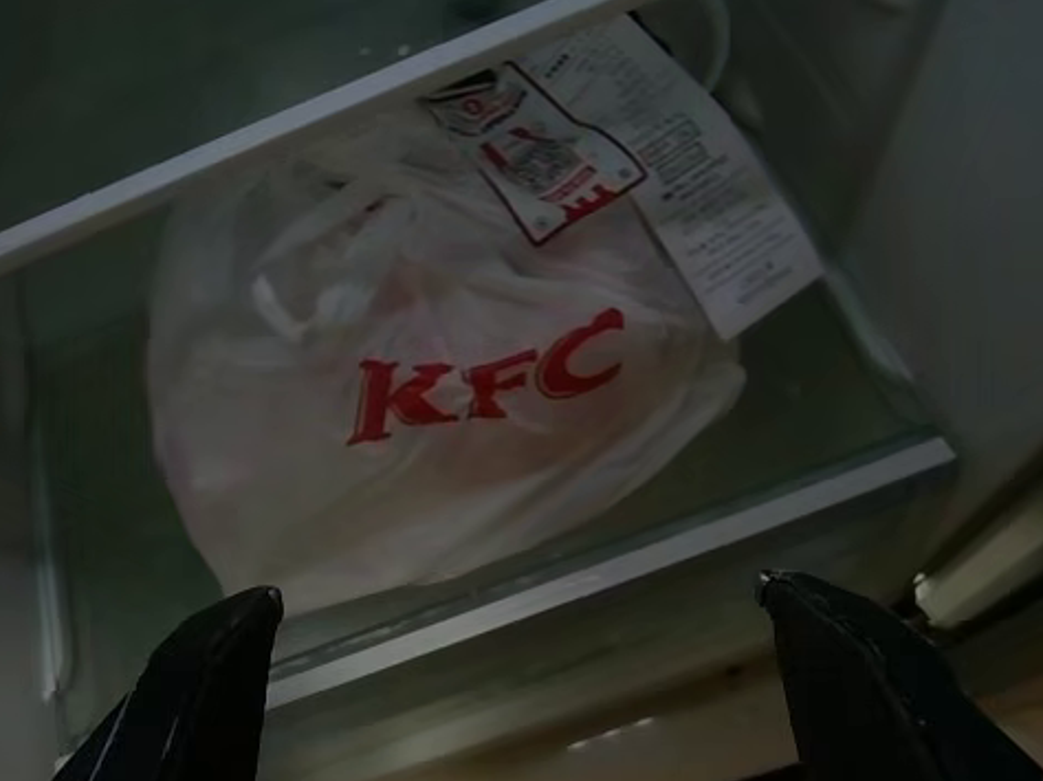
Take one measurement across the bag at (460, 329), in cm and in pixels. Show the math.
True size ≈ 21.9 cm
Endpoints: (157, 452), (659, 249)
Size in the image = √((659 - 157)² + (452 - 249)²) = 541 px
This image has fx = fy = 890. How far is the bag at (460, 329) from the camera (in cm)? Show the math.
Distance = focal length · true size / size in the image = 890 · 21.9 / 541 = 36.0 cm
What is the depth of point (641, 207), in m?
0.350
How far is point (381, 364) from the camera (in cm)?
33.7
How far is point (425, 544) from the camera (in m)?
0.372
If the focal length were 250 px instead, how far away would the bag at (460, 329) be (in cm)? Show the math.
Distance = focal length · true size / size in the image = 250 · 21.9 / 541 = 10.1 cm
